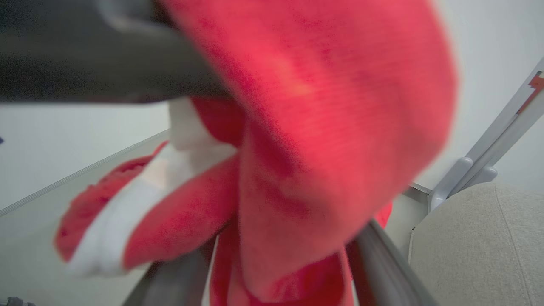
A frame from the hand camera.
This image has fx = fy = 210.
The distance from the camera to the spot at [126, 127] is 648 millimetres.
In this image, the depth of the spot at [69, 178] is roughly 585 millimetres.
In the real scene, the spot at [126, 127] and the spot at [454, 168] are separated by 1026 millimetres, point to point.
